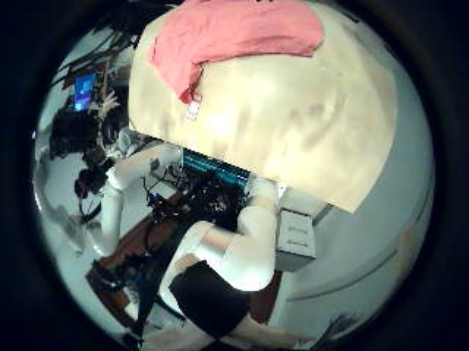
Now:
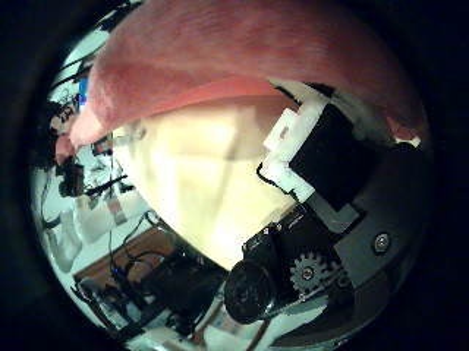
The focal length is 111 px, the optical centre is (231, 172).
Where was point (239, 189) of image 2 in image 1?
[251, 103]
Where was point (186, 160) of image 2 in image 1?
[224, 97]
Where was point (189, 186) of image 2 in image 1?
[225, 110]
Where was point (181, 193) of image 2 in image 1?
[218, 118]
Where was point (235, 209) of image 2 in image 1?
[250, 114]
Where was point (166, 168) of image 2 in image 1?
[208, 106]
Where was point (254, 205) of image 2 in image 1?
[257, 109]
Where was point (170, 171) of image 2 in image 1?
[212, 107]
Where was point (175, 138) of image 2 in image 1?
[217, 89]
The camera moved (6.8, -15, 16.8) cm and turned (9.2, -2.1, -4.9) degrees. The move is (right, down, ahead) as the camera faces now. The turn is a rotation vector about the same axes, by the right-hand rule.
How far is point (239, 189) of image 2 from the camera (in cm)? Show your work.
Match in image 1: (251, 103)
Lens distortion: too large to triangulate
Depth by eye ≈ 11.6 cm
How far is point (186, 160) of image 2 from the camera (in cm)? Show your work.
Match in image 1: (224, 97)
Lens distortion: too large to triangulate
Depth by eye ≈ 14.1 cm
